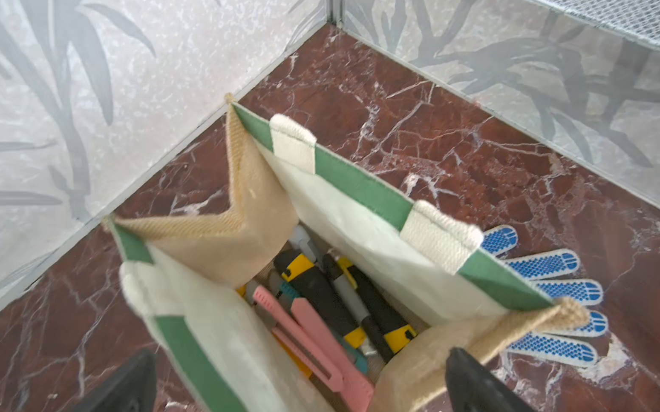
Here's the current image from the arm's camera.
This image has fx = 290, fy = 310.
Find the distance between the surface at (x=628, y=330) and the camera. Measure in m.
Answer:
About 0.368 metres.
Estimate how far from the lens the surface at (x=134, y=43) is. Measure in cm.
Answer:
About 36.4 centimetres.
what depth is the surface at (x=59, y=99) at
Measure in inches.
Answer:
About 13.0 inches.
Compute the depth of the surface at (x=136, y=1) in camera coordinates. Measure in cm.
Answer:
About 34.0 centimetres.
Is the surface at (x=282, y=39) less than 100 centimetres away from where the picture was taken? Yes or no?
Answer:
Yes.
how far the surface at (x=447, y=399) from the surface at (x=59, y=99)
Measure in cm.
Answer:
About 58.0 centimetres.
